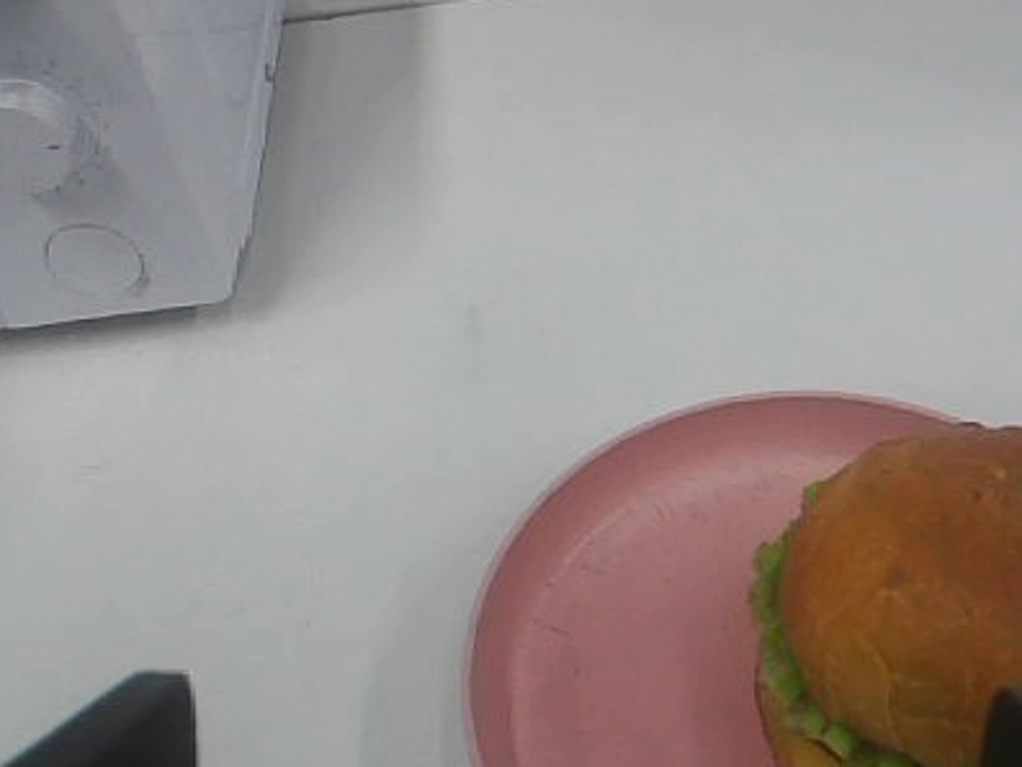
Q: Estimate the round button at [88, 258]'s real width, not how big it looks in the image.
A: Close to 3.6 centimetres.
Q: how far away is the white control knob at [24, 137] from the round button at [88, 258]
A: Looks like 6.8 centimetres.
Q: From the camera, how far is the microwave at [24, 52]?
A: Maybe 43.8 centimetres.
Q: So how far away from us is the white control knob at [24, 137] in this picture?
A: The white control knob at [24, 137] sits about 44.5 centimetres away.
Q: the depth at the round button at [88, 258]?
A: About 50.5 centimetres from the camera.
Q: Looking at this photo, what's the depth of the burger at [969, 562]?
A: Close to 30.4 centimetres.
